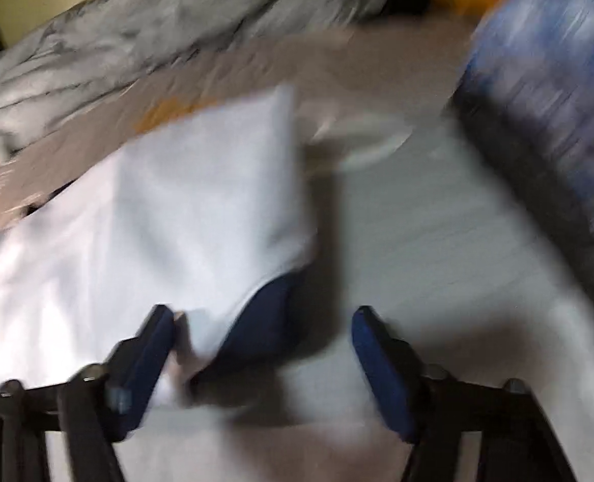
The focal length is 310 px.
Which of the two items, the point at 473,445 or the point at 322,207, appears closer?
the point at 473,445

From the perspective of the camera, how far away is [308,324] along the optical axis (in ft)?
0.542

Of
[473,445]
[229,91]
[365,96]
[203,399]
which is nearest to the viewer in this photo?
[473,445]

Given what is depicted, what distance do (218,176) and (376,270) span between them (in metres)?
0.103

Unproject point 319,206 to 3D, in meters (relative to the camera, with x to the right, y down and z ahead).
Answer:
(0.016, -0.024, 0.216)

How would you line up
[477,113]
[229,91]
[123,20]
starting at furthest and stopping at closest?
[123,20], [229,91], [477,113]

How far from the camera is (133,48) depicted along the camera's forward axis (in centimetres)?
46.8

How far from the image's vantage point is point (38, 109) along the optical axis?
474 mm

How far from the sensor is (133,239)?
0.509 feet

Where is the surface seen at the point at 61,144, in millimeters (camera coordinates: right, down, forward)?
(-472, -196, 479)

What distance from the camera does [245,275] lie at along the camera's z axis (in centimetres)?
12.7

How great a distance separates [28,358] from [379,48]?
54.5cm

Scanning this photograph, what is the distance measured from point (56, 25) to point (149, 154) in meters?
0.793

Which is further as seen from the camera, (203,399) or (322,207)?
(322,207)

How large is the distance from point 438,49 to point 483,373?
443 millimetres

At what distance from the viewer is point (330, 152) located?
25.3cm

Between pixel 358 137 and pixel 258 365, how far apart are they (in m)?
0.200

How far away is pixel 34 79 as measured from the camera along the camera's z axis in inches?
17.31

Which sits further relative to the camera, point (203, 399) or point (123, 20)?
point (123, 20)

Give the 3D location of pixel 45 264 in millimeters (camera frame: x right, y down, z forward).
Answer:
(-200, 21, 191)

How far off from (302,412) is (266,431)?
2.0 centimetres

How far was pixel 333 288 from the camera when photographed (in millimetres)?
175

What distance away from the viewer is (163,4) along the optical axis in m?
0.466
